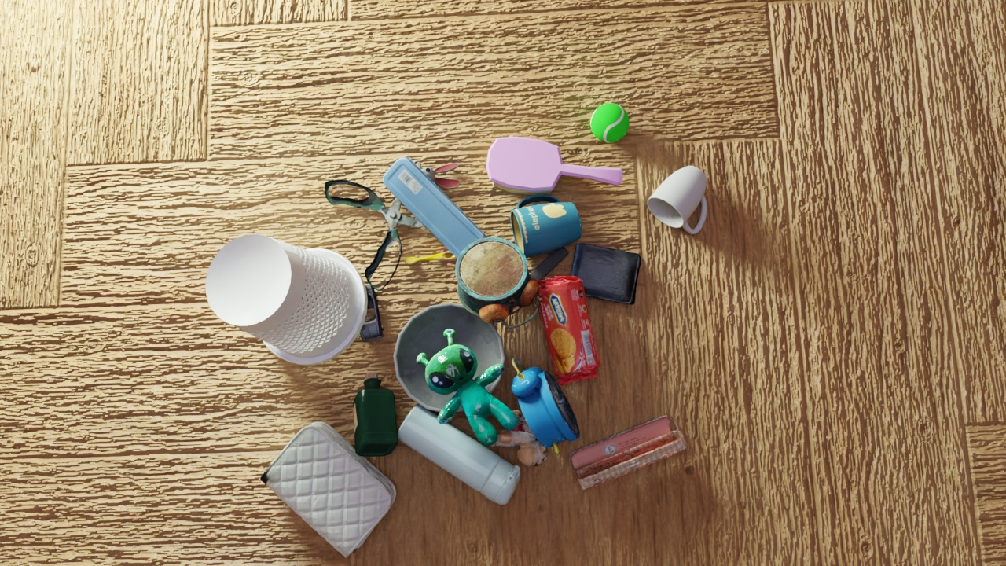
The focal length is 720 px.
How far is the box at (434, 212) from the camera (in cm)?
120.9
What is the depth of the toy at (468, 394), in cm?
111.8
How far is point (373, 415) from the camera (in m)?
1.123
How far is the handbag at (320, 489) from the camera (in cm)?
114.5
